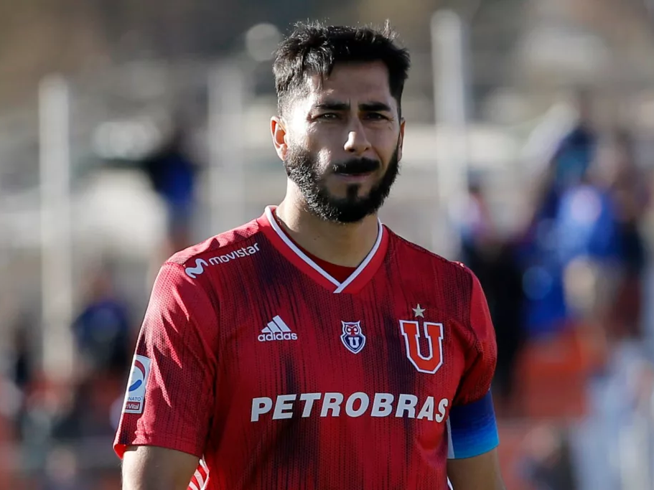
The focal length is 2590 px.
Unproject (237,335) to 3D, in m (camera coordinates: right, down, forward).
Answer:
(-0.23, 0.23, 6.52)

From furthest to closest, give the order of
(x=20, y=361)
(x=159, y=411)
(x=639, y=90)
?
(x=639, y=90) → (x=20, y=361) → (x=159, y=411)

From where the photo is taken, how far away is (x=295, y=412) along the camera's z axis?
650 centimetres

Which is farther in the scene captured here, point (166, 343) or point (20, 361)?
point (20, 361)

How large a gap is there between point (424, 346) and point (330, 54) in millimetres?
826

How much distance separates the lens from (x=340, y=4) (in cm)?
6166

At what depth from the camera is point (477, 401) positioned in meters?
7.36

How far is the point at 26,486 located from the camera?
19.1 metres

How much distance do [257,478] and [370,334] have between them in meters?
0.56

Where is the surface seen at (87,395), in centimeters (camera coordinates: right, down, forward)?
(-190, 119, 2049)

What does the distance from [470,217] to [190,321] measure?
13.5m

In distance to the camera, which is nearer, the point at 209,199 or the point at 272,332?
the point at 272,332

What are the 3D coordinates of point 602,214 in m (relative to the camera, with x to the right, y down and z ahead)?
(2.01, -0.22, 18.82)

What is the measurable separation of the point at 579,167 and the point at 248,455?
13.1 meters

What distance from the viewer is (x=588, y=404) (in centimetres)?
1935

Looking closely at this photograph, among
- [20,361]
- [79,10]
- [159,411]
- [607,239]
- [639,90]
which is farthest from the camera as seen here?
[79,10]

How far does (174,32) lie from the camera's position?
58359 millimetres

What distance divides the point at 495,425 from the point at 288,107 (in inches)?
48.6

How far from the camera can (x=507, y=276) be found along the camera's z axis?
19.4 metres

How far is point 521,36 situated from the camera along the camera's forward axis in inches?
1290

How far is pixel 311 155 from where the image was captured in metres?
6.75

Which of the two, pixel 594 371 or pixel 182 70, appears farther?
pixel 182 70

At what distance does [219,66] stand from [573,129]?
24.4 feet
